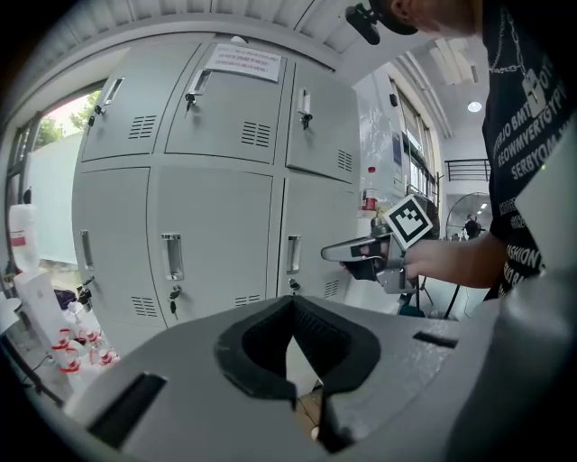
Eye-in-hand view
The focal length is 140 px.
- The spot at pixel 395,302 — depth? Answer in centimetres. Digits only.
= 66.8
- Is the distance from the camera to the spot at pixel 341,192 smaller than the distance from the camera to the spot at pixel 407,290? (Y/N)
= N
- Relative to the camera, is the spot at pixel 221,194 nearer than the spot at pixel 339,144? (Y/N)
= Y
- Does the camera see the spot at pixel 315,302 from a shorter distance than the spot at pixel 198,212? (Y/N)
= Y
